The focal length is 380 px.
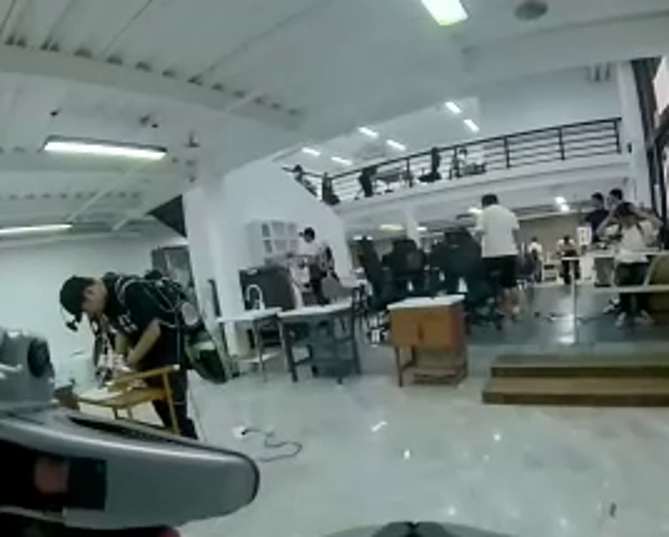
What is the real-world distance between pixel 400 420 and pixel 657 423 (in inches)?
68.07

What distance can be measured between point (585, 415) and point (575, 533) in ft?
3.813

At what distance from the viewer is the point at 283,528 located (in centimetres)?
150.9

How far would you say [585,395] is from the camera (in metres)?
2.079

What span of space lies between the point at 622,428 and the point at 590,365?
2.397 ft

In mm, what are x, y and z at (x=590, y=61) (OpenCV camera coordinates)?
(1913, -1749, 2432)

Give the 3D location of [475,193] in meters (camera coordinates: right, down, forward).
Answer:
(1.888, -1.074, 4.937)

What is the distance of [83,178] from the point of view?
4501mm

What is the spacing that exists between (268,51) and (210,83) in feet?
2.116

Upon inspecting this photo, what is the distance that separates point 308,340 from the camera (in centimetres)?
426.1

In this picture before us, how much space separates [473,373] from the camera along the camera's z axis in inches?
125.32

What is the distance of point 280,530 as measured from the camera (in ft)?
4.900

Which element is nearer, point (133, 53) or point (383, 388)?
point (133, 53)

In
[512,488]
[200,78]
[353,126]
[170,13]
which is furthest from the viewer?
[353,126]

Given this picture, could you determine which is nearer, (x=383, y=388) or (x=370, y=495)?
(x=370, y=495)

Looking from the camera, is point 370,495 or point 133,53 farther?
point 133,53

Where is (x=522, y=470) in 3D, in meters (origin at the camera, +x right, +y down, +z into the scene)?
(0.917, 1.010, 1.549)

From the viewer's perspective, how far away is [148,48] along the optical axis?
251.7 centimetres

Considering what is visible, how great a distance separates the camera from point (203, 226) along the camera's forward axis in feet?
16.916

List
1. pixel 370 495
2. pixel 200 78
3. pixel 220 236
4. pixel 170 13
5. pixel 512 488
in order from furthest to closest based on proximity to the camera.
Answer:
pixel 220 236 > pixel 200 78 > pixel 170 13 > pixel 370 495 > pixel 512 488

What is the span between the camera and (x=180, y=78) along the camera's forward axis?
3.004 m

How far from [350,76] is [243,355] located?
3.430 metres

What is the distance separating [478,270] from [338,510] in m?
2.939
